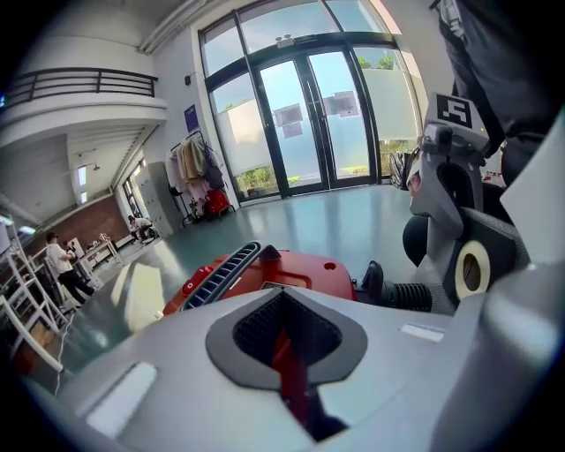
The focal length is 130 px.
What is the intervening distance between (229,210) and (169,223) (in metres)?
1.495

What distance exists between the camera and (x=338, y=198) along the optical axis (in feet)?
5.646

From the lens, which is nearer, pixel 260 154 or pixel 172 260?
pixel 172 260

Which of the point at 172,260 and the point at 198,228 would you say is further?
the point at 198,228

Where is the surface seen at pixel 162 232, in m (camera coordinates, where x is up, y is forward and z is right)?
(-0.236, 2.616, -2.951)

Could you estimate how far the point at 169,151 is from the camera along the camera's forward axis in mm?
2144

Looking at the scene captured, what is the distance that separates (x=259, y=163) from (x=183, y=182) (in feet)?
4.648

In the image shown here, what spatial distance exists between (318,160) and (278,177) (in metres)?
0.731

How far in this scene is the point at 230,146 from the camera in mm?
2222

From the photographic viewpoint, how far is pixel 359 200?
145.3 cm

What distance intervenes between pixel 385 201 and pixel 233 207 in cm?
237.7

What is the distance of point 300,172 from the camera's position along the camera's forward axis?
218.2 cm

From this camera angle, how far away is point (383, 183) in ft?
6.136

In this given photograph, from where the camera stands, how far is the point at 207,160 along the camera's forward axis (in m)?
1.839

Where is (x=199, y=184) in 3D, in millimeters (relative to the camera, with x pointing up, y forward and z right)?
(644, 1988, -1416)

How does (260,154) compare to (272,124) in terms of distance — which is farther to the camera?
(260,154)

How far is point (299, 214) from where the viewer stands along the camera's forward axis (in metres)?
1.525
